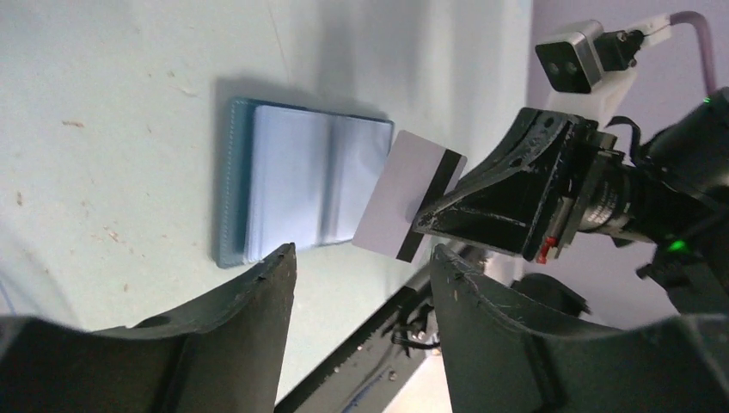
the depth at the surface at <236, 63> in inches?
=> 8.3 in
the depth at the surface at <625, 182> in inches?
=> 10.0 in
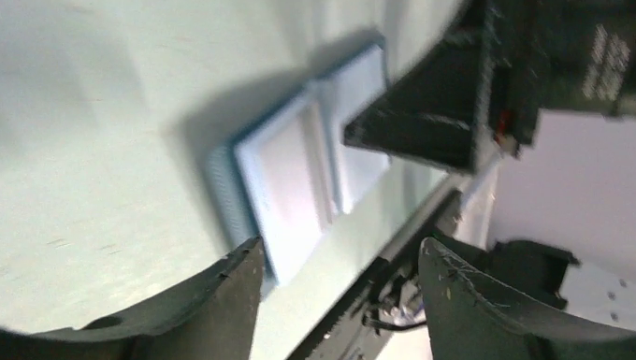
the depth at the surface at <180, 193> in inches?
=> 7.1 in
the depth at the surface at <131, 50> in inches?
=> 5.8 in
